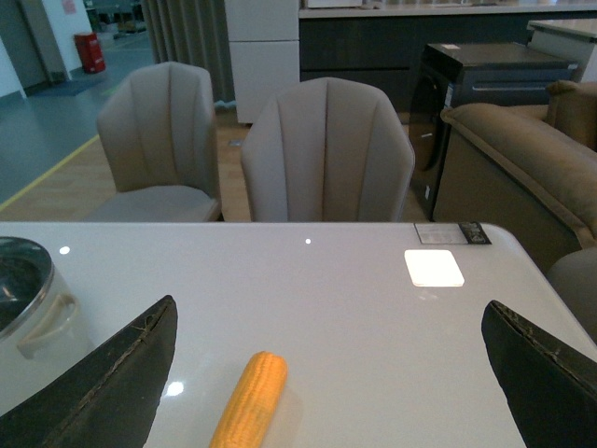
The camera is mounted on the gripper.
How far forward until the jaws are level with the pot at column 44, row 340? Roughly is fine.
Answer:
~0.18 m
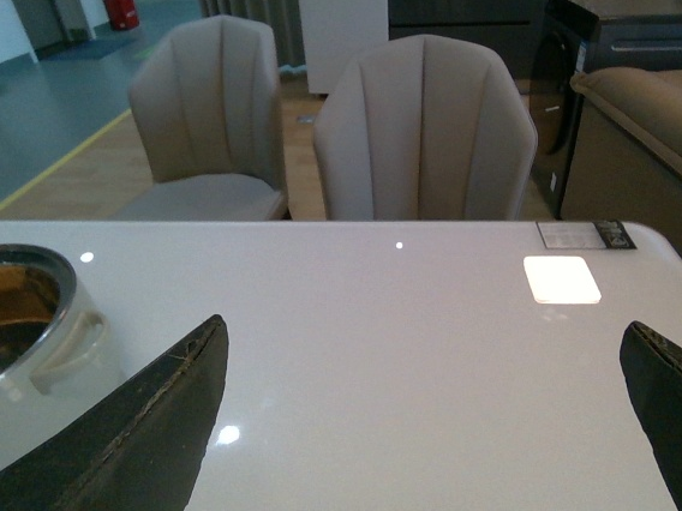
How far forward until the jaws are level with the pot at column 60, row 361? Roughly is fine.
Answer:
~0.19 m
